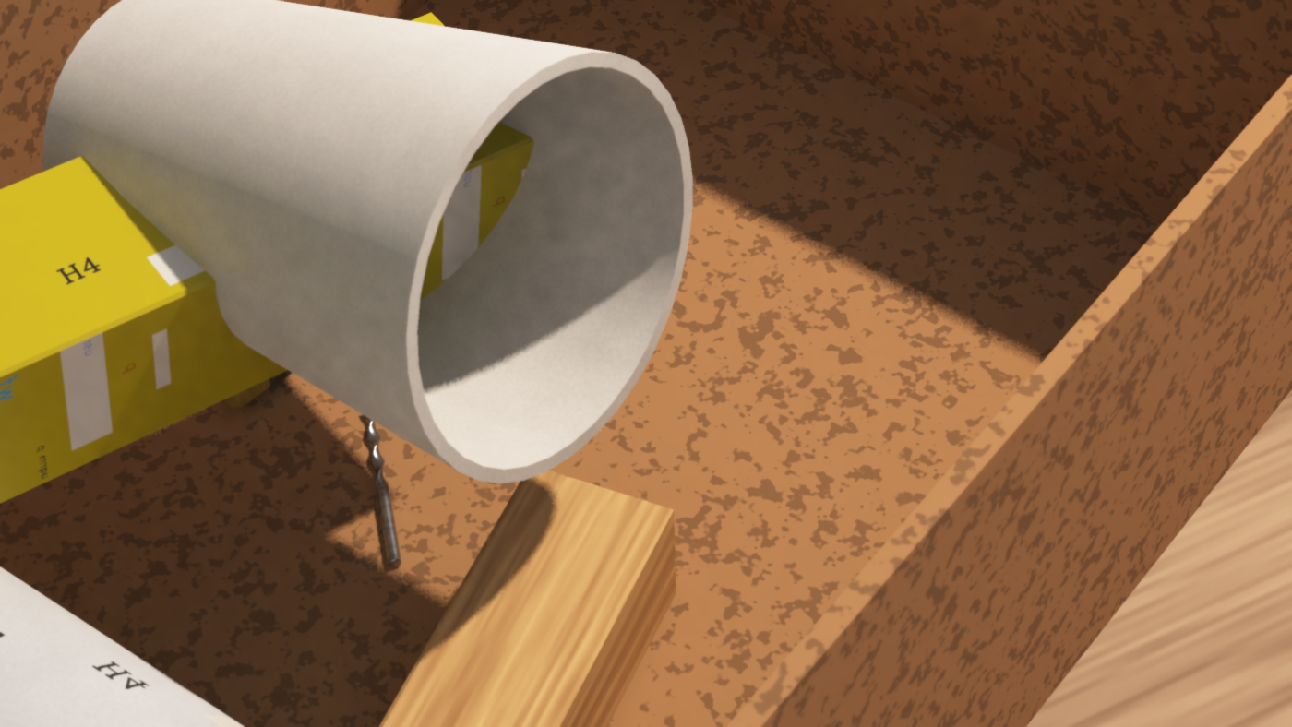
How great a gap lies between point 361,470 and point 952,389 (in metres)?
0.141

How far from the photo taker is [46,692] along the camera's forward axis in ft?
1.805

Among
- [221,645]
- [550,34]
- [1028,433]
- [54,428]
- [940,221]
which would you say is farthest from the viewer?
[550,34]

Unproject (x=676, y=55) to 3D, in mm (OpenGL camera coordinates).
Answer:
(8, 82, -773)

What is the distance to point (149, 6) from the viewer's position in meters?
0.607

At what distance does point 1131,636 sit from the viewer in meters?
0.648

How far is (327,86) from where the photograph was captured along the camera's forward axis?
0.563 meters

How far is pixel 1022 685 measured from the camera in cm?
61.5

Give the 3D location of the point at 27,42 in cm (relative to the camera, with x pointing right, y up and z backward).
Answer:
(-14.0, 7.3, -65.9)

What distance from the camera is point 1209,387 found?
2.070 feet

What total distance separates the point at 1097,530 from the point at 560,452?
115mm

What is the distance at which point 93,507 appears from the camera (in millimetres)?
675

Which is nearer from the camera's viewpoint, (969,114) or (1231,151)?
(1231,151)

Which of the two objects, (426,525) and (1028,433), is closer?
(1028,433)

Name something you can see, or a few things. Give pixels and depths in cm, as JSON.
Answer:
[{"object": "cup", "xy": [359, 189], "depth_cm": 54.5}]

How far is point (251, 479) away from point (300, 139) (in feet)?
0.467

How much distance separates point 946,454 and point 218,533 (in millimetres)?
170

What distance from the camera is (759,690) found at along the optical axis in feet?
1.623
